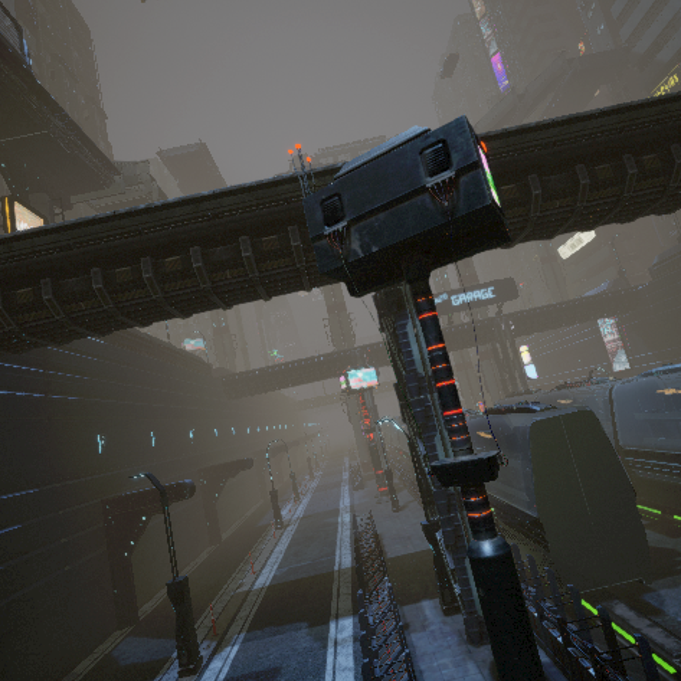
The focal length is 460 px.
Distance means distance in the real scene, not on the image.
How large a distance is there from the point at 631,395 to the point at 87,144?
101 feet

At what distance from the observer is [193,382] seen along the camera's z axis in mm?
34092

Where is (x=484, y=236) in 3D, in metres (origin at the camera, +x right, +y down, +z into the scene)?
(2.03, -1.46, 6.52)

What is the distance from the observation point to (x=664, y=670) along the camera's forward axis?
10063mm

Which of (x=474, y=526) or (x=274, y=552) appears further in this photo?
(x=274, y=552)

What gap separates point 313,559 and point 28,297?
639 inches

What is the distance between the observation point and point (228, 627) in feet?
51.4

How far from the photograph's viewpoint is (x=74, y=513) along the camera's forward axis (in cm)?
1661

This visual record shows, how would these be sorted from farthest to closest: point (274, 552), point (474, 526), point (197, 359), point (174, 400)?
point (197, 359) → point (174, 400) → point (274, 552) → point (474, 526)

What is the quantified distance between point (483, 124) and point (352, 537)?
46075 mm

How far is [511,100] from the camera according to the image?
169 feet

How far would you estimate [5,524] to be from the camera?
530 inches

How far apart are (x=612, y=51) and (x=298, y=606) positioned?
6283cm

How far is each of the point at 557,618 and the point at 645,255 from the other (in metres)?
68.9

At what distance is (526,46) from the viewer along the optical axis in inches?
2870

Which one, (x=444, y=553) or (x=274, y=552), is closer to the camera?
(x=444, y=553)

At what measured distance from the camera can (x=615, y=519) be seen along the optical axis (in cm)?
1273

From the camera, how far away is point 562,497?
12.8 metres

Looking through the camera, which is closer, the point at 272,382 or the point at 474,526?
the point at 474,526

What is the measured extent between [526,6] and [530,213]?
80486mm

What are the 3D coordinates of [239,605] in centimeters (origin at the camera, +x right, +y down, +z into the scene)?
(-384, 1009, 1749)

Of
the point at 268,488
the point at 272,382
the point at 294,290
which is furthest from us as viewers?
the point at 268,488

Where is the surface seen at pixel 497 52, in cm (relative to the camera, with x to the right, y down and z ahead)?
(2594, -4761, 7646)
